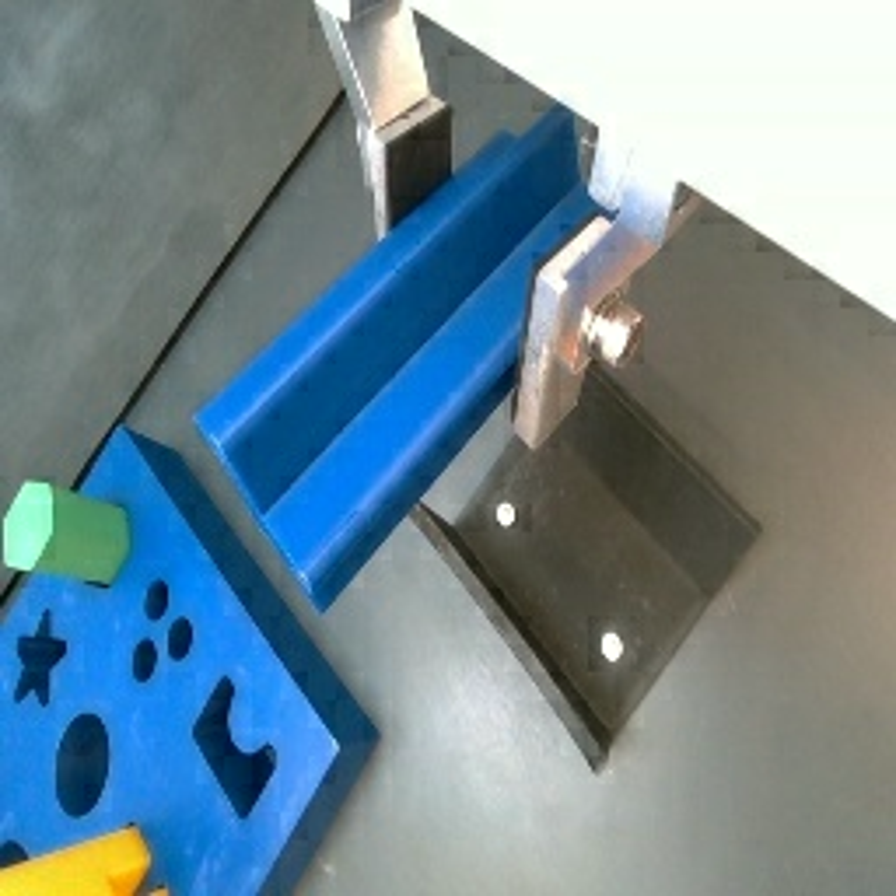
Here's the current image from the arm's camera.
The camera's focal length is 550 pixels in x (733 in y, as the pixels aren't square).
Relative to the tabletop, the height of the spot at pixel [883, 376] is 0 mm.
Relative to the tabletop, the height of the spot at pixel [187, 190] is 40 mm.
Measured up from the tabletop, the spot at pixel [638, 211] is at 213 mm.
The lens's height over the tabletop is 308 mm.
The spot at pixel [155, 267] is 32 mm above the tabletop.
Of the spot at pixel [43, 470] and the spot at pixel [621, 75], the spot at pixel [43, 470] is lower.
